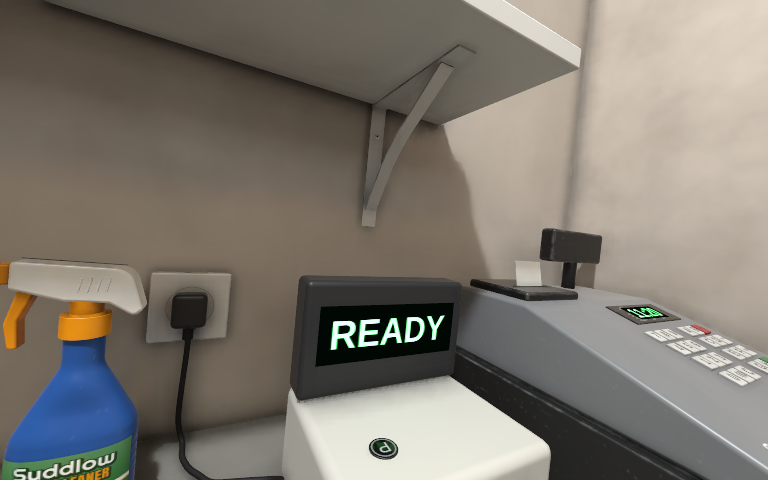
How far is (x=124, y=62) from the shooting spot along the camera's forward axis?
1.128 ft

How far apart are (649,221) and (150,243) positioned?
81.9 cm

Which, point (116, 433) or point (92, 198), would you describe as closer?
point (116, 433)

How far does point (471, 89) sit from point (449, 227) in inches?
9.54

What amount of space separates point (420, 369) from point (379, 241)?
8.29 inches

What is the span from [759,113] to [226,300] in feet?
2.750

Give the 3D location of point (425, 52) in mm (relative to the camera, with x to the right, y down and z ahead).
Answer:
(44, -199, 333)

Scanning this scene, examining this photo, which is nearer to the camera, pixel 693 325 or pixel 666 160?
pixel 693 325

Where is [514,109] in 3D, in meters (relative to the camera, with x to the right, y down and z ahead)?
(0.265, -0.265, 0.635)

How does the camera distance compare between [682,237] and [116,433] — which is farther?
[682,237]

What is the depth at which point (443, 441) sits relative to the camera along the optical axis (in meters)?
0.268

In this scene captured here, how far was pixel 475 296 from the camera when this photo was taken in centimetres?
47.4

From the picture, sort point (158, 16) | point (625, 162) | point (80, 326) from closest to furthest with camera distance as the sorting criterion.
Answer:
point (80, 326), point (158, 16), point (625, 162)

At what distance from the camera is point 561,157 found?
0.718m

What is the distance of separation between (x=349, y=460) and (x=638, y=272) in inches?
25.68

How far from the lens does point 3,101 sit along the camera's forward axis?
0.995 feet

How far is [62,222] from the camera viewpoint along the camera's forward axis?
329mm

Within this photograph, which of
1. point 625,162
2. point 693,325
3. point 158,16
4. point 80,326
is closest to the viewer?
point 80,326

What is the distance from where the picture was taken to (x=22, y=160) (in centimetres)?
31.2

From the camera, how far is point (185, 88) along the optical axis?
372mm

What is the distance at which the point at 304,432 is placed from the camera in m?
0.275

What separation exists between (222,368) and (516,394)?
37.7 cm

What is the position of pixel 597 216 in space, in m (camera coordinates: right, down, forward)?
(0.467, -0.051, 0.685)
